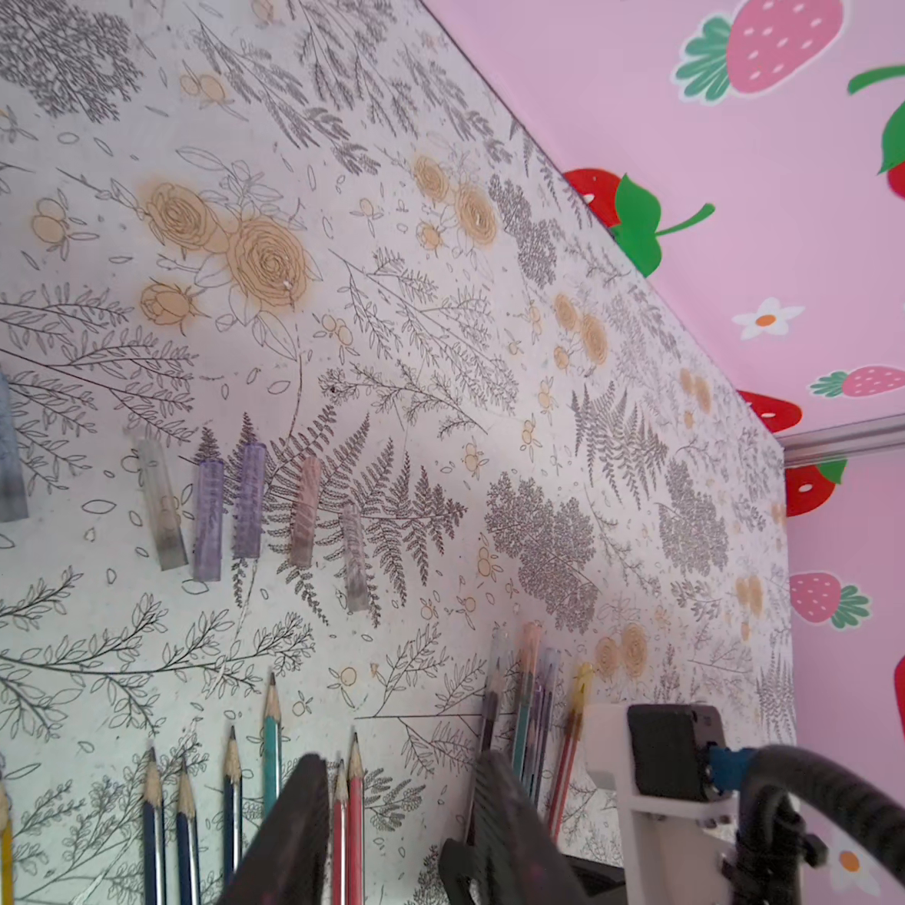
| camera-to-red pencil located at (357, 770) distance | 23.1 centimetres |
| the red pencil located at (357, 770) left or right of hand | left |
